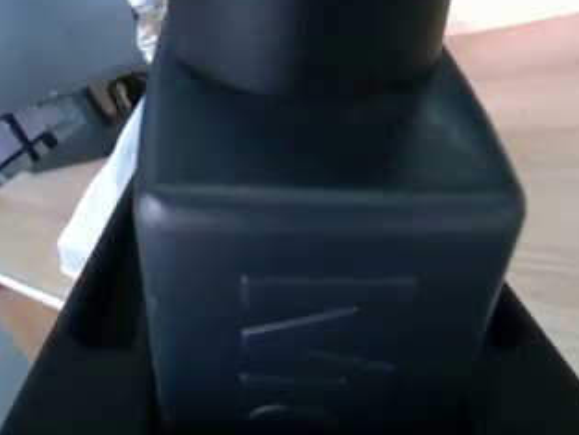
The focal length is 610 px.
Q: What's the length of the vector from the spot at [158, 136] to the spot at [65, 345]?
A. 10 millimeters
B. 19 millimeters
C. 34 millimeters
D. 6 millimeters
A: C.
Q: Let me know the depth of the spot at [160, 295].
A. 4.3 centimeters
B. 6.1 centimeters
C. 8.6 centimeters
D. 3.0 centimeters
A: B.
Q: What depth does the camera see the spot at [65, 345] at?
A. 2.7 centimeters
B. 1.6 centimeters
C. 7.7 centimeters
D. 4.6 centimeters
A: C.
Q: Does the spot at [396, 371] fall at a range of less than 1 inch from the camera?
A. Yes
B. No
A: B.
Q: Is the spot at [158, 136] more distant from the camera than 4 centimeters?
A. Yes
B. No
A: A.
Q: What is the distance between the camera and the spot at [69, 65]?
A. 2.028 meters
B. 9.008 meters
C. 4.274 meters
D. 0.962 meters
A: D.
